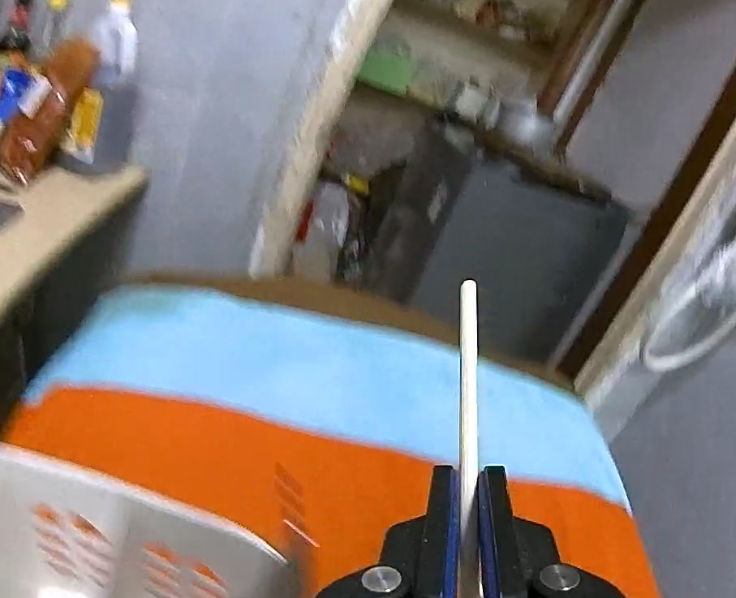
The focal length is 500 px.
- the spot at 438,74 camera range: 1879 millimeters
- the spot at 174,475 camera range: 295 millimeters
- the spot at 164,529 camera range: 160 millimeters
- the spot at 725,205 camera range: 763 millimeters
